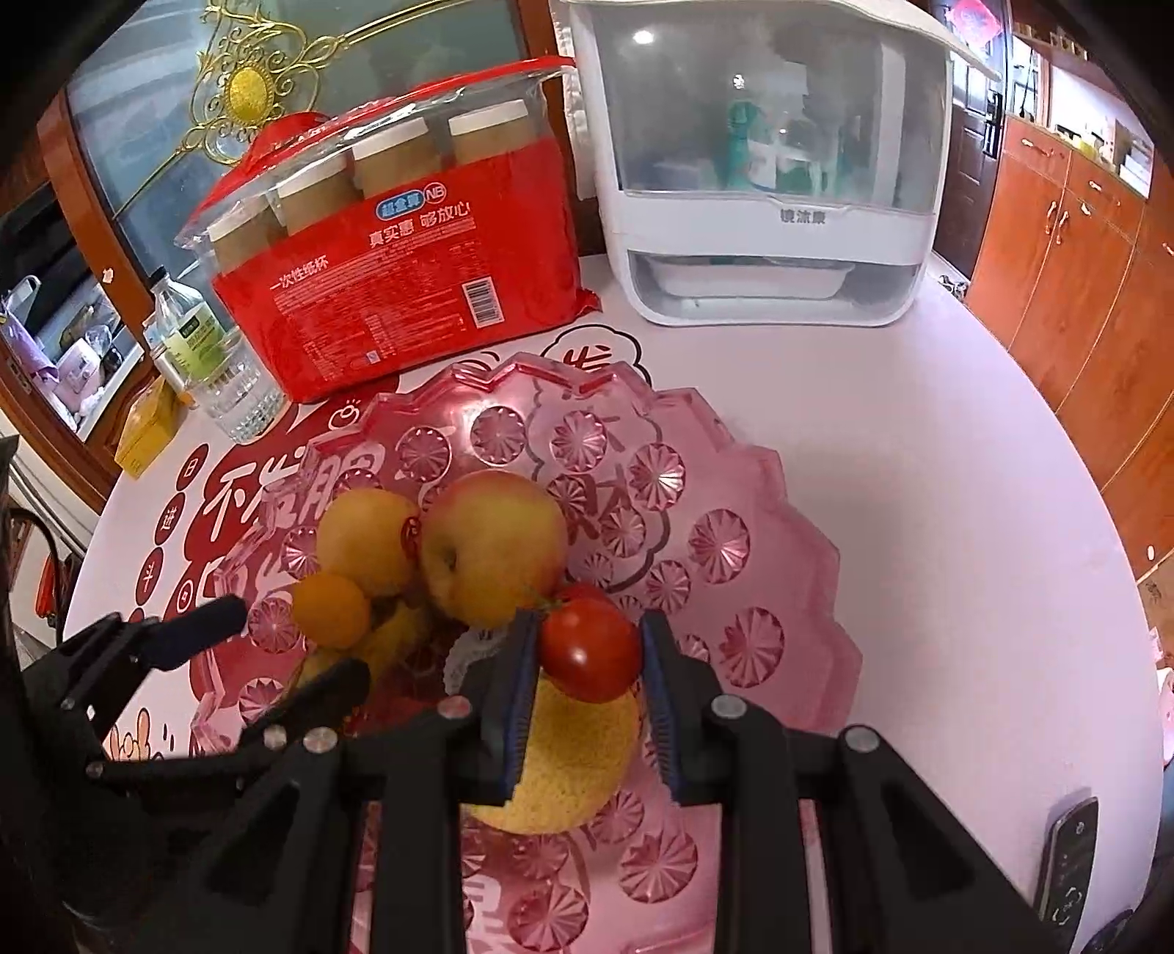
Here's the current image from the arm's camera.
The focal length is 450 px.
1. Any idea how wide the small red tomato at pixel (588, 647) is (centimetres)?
2.9 centimeters
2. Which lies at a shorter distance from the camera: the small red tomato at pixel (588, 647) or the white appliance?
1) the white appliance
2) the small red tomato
2) the small red tomato
